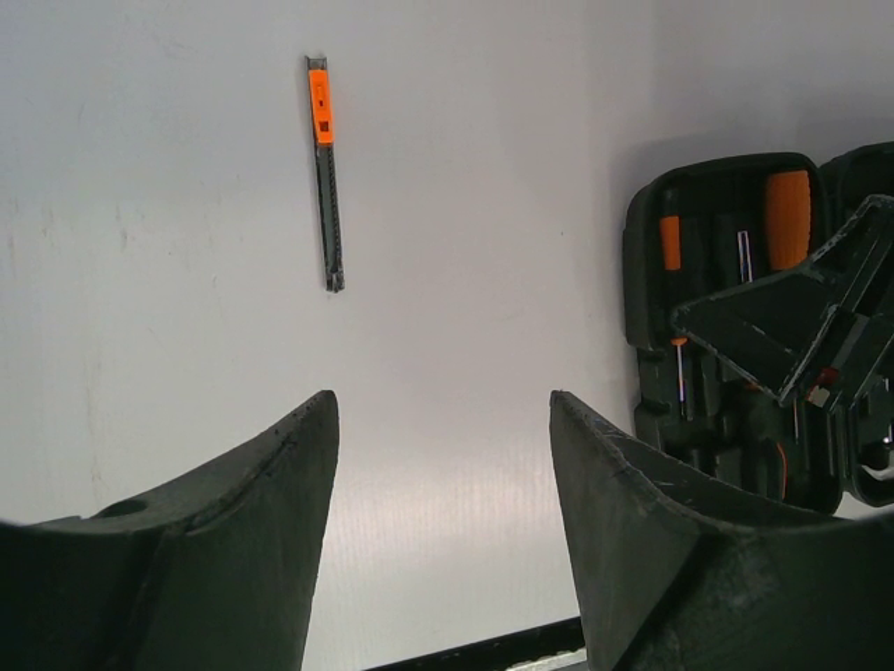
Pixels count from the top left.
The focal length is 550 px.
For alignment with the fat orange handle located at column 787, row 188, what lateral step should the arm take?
right by 21.8 cm
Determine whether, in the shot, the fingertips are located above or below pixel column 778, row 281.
below
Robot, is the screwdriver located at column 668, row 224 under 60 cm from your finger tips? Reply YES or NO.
YES
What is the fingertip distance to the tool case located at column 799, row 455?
33.2 cm
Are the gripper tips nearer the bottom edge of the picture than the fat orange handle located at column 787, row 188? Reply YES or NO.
YES
